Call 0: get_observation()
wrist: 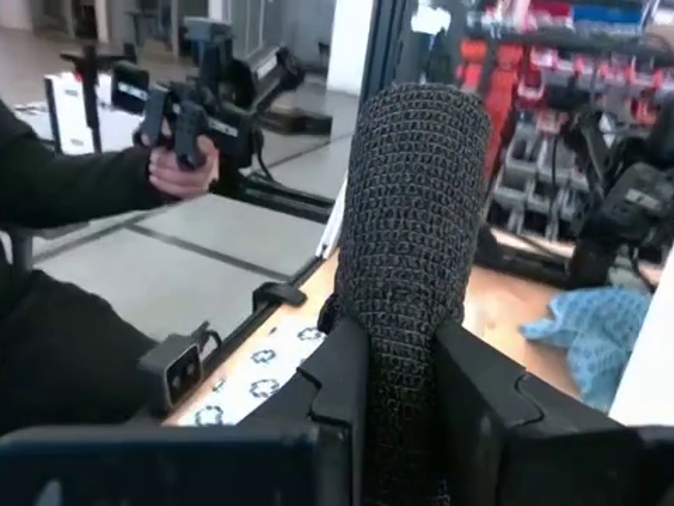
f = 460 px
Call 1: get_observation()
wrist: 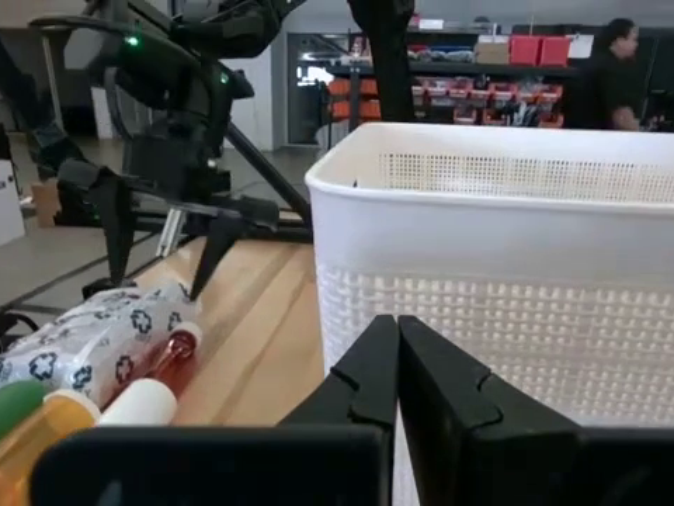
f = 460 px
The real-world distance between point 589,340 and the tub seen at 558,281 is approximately 2.4 cm.
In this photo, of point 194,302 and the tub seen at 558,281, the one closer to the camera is the tub seen at 558,281.
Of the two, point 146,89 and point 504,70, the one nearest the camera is point 146,89.
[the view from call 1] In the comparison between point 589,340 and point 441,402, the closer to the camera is point 441,402.
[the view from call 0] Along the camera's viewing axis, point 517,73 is 220.6 cm out.
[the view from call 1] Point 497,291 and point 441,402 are 8.3 cm apart.
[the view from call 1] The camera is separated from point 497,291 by 14.1 cm.
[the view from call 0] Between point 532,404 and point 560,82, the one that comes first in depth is point 532,404.
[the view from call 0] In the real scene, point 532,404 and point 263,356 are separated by 35.6 cm, point to point.
